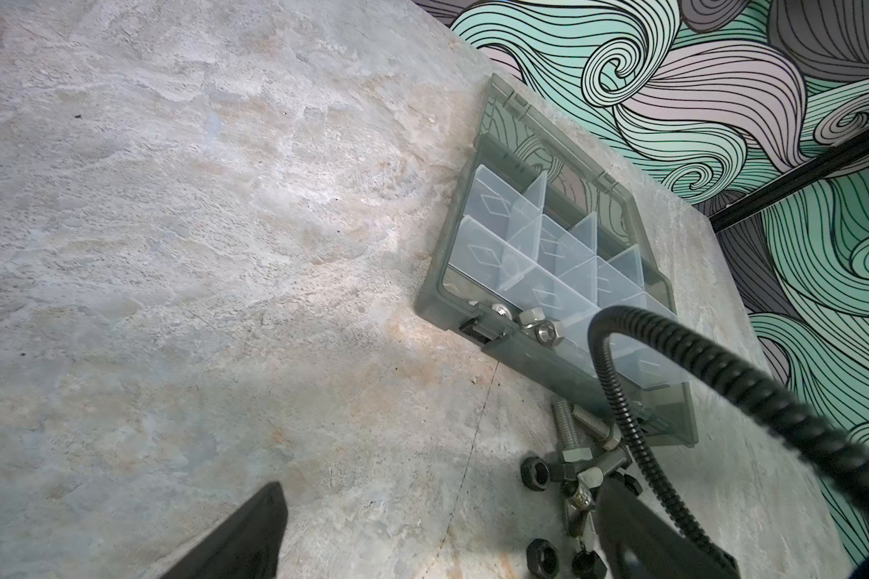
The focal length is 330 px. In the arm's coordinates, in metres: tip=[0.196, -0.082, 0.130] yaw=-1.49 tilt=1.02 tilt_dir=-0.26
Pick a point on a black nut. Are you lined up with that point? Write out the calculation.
Black nut: pixel (542, 554)
Where the gripper would land if lowered straight down: (331, 492)
Gap right in the image ≈ 0.156 m
Gap up in the image ≈ -0.041 m
Image right, in the arm's axes = (cos(yaw), sin(yaw)) = (cos(-1.49), sin(-1.49)) = (0.081, -0.997)
Image up, in the arm's axes = (-sin(yaw), cos(yaw)) = (0.997, 0.081)
Move = gap right · image right + gap up · image up = 0.156 · (0.081, -0.997) + (-0.041) · (0.997, 0.081) = (-0.028, -0.159) m
New position = tip + move = (0.196, -0.082) + (-0.028, -0.159) = (0.168, -0.241) m
Distance to move = √((-0.028)² + (-0.159)²) = 0.161 m
Lined up (within 0.02 m)? 0.161 ≥ 0.02, so no
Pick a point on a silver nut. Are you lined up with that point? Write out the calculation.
Silver nut: pixel (549, 329)
Where the gripper would land if lowered straight down: (331, 492)
Gap right in the image ≈ 0.186 m
Gap up in the image ≈ 0.126 m
Image right, in the arm's axes = (cos(yaw), sin(yaw)) = (cos(-1.49), sin(-1.49)) = (0.081, -0.997)
Image up, in the arm's axes = (-sin(yaw), cos(yaw)) = (0.997, 0.081)
Move = gap right · image right + gap up · image up = 0.186 · (0.081, -0.997) + 0.126 · (0.997, 0.081) = (0.141, -0.175) m
New position = tip + move = (0.196, -0.082) + (0.141, -0.175) = (0.337, -0.257) m
Distance to move = √(0.141² + (-0.175)²) = 0.225 m
Lined up (within 0.02 m)? 0.225 ≥ 0.02, so no
